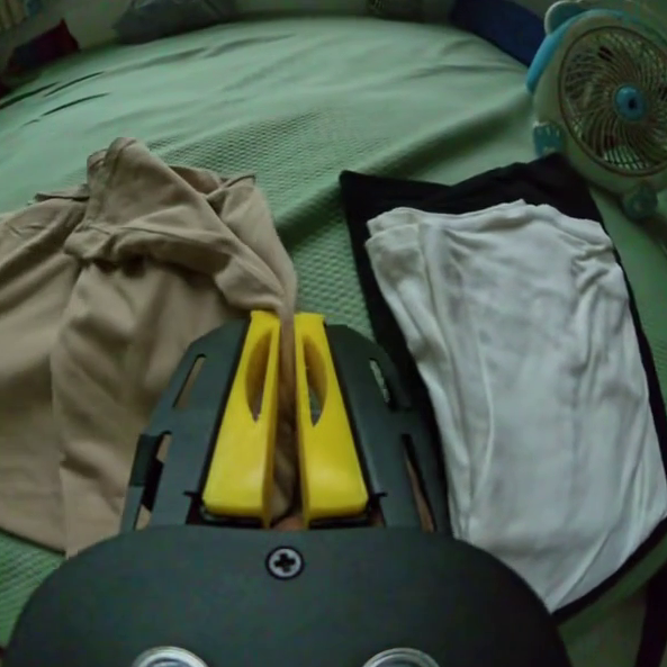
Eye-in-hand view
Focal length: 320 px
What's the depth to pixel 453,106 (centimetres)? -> 41.7 centimetres.
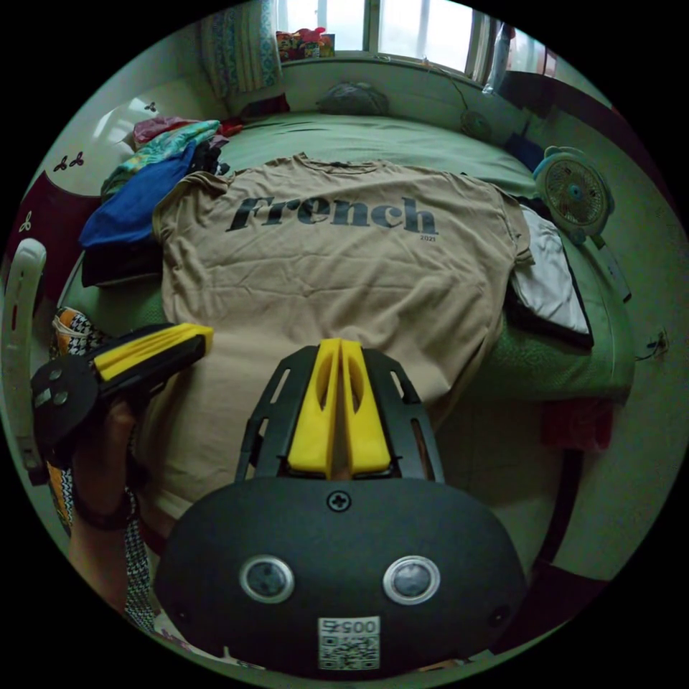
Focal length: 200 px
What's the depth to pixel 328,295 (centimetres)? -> 24.8 centimetres.
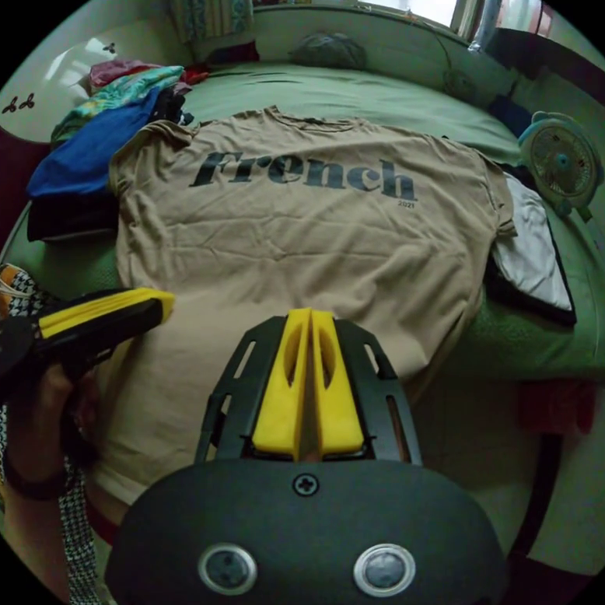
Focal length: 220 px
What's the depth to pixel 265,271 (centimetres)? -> 25.7 centimetres.
